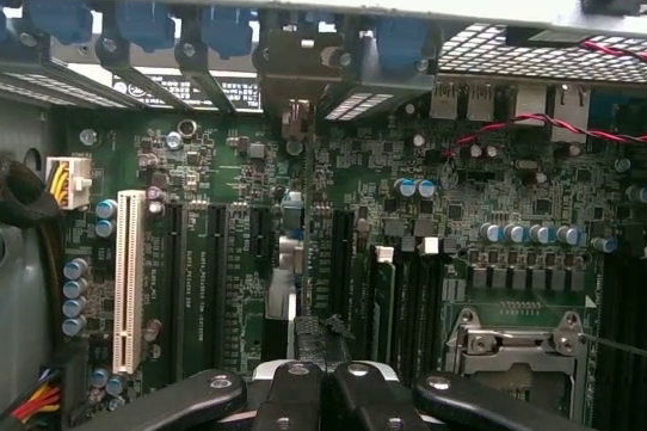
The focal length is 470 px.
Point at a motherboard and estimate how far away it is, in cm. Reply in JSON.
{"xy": [450, 254], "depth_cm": 22.4}
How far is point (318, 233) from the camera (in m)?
0.23
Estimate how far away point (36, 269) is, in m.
0.22
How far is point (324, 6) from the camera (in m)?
0.08
